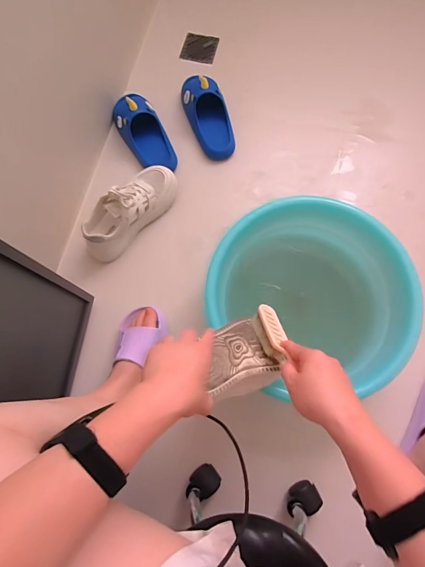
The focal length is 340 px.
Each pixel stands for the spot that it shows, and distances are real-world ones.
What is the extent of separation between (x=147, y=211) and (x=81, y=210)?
0.186 m

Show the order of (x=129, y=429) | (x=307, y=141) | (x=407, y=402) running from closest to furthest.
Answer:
(x=129, y=429) < (x=407, y=402) < (x=307, y=141)

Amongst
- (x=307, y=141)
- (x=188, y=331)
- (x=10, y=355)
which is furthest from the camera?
(x=307, y=141)

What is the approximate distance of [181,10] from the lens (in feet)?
3.298

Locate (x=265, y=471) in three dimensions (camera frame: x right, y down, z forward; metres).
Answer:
(0.103, 0.366, 0.657)

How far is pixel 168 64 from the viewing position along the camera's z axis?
0.945 meters

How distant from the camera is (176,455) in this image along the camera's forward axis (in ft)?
2.150

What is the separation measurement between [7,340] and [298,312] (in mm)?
557

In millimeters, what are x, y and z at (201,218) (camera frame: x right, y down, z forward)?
(-27, -156, 812)

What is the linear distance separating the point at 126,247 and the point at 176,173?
22.0cm

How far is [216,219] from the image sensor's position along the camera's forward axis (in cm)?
81.6

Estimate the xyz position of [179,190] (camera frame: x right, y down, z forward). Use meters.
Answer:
(-0.081, -0.226, 0.821)

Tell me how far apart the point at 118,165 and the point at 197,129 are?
22.3 centimetres

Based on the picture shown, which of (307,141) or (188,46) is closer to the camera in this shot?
(307,141)

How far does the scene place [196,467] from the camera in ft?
2.144

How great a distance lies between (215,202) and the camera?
2.699 feet

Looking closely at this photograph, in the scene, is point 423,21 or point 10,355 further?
point 423,21

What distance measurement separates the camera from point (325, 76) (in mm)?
974

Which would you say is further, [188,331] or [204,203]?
[204,203]

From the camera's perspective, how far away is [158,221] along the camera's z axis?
80.8 cm

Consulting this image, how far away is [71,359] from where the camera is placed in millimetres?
691

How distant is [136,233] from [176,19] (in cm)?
69.8

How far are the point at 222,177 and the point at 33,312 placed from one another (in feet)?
1.716
